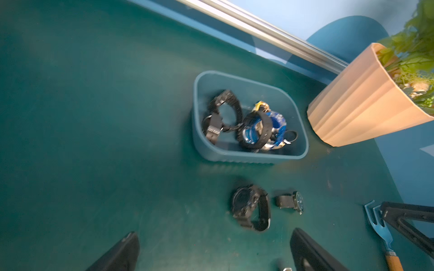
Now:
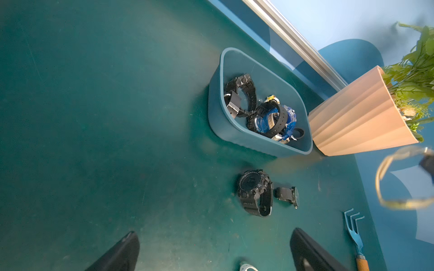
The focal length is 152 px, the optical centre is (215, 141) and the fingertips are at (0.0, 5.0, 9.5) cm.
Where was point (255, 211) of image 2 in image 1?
[250, 228]
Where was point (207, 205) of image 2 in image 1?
[201, 229]
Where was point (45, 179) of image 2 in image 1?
[53, 235]
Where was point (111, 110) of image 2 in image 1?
[102, 160]
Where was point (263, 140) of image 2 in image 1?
[248, 156]
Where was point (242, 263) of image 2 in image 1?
out of view
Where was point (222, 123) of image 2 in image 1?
[204, 148]
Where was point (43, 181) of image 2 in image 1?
[52, 238]
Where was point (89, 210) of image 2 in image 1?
[92, 255]
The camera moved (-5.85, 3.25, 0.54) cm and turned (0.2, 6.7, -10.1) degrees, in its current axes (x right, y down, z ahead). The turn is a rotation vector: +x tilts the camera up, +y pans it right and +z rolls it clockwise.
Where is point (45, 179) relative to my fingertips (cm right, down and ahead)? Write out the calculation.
Same point in image 1: (53, 235)
Lens distortion: small
Corrected for the turn = (53, 235) rotated by (-0.2, -6.7, 10.1) degrees = (-9, 214)
Shift in x = -9 - 45 = -54 px
Pixels from centre = -9 - 215 = -224 px
Depth = (focal length * move right - pixels from centre * move ahead) / shift = (152 * (-5.85) - (-224) * 0.54) / (-54) = (-889.2 - (-120.96)) / (-54) = -768.24 / (-54) = 14.2 cm
Right of the camera ≈ -16.0 cm
Down from the camera ≈ 3.3 cm
Offset = (right, down, depth) - fingertips = (-16.0, 3.3, 14.2) - (0.0, 5.0, 9.5) = (-16.0, -1.7, 4.7) cm
Between the fingers? no
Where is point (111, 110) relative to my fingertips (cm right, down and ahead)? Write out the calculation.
Same point in image 1: (102, 160)
Lens distortion: small
Corrected for the turn = (102, 160) rotated by (-0.2, -6.7, 10.1) degrees = (70, 139)
Shift in x = 70 - 111 = -41 px
Pixels from centre = 70 - 215 = -145 px
Depth = (focal length * move right - pixels from centre * move ahead) / shift = (152 * (-5.85) - (-145) * 0.54) / (-41) = (-889.2 - (-78.3)) / (-41) = -810.9 / (-41) = 19.8 cm
Right of the camera ≈ -13.6 cm
Down from the camera ≈ -3.8 cm
Offset = (right, down, depth) - fingertips = (-13.6, -3.8, 19.8) - (0.0, 5.0, 9.5) = (-13.6, -8.8, 10.3) cm
Between the fingers? no
